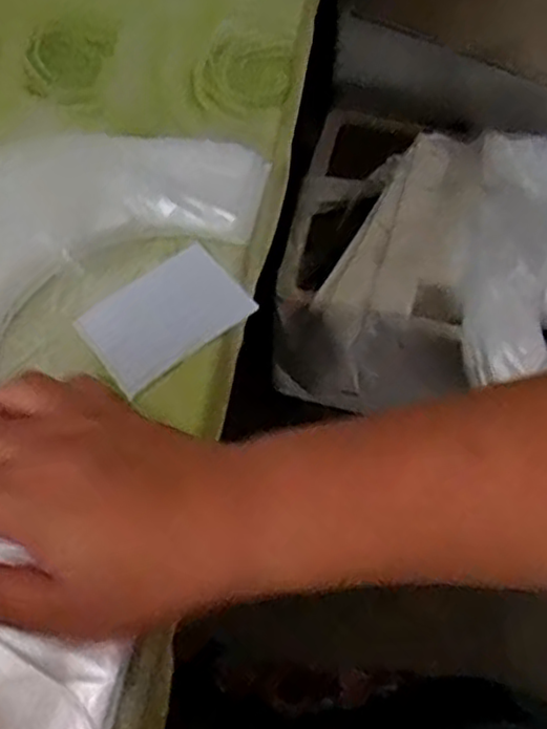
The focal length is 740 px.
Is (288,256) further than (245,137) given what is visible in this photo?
Yes

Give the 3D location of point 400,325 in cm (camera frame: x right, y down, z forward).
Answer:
(14.9, -4.6, 86.9)

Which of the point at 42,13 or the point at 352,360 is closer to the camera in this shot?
the point at 42,13

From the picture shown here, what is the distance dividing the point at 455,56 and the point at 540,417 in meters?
0.779

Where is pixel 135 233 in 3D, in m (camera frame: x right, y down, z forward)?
(-0.081, -0.077, 0.429)

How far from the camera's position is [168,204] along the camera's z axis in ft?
1.401

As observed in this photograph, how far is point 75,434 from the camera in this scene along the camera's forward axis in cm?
30.8

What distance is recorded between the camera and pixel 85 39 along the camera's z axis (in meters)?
0.512

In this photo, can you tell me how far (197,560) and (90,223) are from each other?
21.8 cm

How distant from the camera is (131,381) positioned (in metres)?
0.395

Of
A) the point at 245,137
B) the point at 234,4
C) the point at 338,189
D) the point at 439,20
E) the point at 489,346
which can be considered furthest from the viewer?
the point at 439,20

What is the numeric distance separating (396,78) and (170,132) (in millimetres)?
695

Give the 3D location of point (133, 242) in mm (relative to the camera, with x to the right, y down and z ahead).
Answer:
(-82, -72, 429)

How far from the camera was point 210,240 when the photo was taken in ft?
1.426

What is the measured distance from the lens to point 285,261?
0.882m

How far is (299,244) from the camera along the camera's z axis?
891 mm

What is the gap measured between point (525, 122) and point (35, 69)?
0.736m

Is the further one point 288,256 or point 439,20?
point 439,20

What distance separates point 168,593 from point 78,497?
0.049 m

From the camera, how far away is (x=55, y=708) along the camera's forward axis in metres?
0.310

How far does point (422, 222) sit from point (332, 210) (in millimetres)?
113

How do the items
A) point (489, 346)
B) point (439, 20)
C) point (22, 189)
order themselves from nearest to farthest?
point (22, 189), point (489, 346), point (439, 20)

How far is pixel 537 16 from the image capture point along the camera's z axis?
1.111 metres
